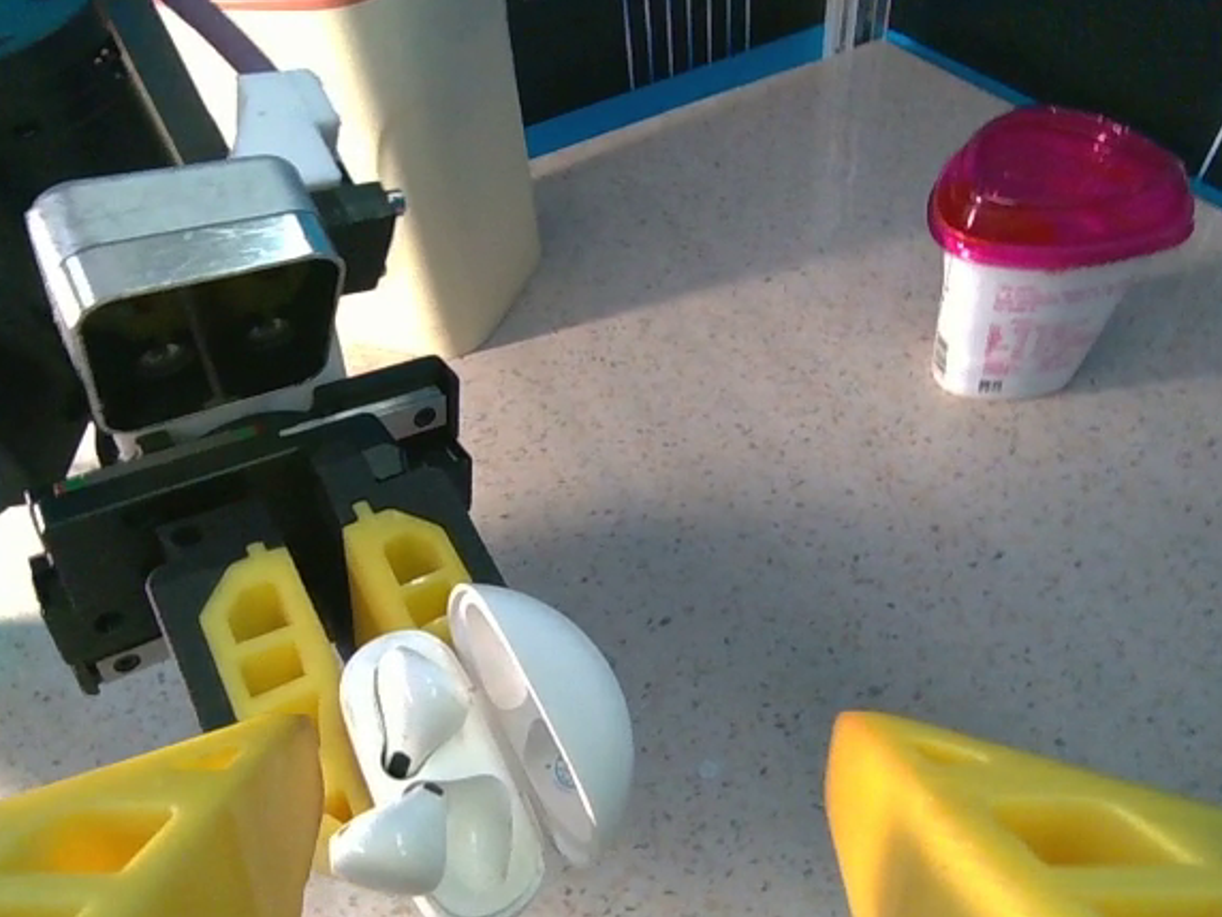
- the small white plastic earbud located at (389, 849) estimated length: 0.6 in.
